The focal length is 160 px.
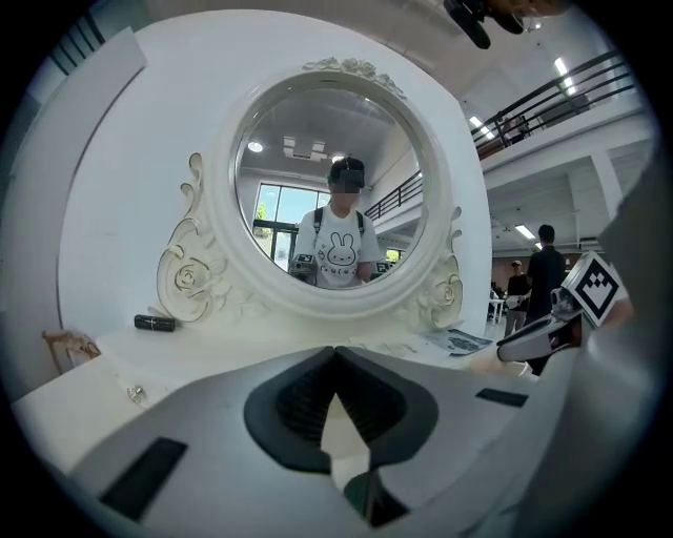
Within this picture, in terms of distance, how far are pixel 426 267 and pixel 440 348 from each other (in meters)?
0.159

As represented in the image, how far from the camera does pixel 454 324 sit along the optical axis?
13.17 inches

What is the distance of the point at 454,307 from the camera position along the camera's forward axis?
33.2 cm

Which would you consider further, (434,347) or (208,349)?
(434,347)

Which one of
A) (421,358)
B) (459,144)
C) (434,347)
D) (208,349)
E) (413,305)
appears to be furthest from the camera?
(459,144)

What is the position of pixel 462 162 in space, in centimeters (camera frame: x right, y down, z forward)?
(46.6, -37.8, 42.7)

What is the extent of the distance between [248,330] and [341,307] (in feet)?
0.526

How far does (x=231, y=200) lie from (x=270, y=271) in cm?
13.6

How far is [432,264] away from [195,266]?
1.430 ft

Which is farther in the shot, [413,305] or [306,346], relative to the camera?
[413,305]

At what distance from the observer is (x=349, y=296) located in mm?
264

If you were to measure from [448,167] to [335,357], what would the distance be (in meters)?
0.495

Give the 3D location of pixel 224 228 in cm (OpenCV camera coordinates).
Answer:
(-17.2, -5.7, 21.4)

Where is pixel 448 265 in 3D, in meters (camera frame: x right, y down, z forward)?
(0.266, 0.001, 0.326)

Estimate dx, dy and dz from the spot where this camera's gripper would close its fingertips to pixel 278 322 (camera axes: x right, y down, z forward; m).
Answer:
(-0.102, 0.041, 0.136)

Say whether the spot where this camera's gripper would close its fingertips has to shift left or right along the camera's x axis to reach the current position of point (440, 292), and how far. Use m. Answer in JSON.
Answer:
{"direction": "right", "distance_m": 0.218}

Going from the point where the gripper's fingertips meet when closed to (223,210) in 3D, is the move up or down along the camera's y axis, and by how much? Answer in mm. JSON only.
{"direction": "up", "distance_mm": 140}

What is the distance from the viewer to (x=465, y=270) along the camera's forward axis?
396 millimetres

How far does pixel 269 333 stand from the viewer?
0.242 meters

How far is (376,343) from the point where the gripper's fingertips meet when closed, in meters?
0.188

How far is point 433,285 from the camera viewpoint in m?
0.312

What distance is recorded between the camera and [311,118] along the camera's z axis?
30.2 cm

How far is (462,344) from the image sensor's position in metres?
0.250

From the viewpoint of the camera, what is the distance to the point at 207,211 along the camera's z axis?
20.9 cm

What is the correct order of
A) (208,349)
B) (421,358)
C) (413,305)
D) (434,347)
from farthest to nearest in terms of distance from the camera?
(413,305), (434,347), (421,358), (208,349)

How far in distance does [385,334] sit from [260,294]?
23.9cm
